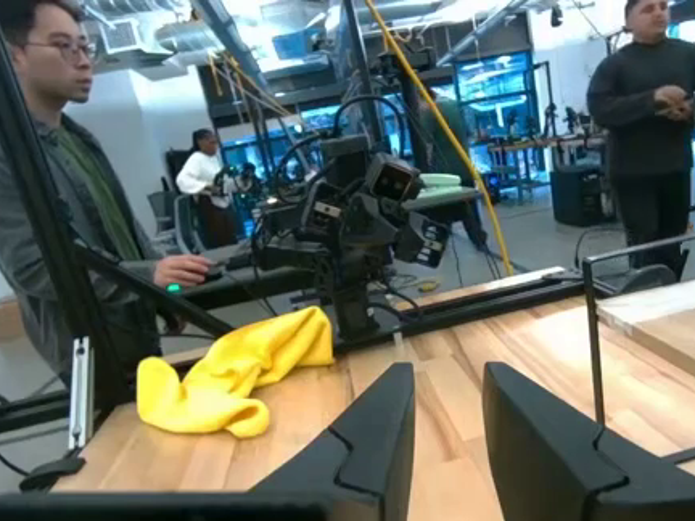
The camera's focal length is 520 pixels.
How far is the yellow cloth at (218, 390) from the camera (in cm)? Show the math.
Actual size ≈ 25.7 cm
Edge pixels: (140, 417), (332, 353)
Apparent size = sqrt((332 - 140)^2 + (417 - 353)^2) = 202 px
Distance = focal length * actual size / apparent size = 520 * 25.7 / 202 = 66.2 cm
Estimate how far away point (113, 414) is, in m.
0.711
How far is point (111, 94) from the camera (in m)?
5.010
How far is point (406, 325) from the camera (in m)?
0.791
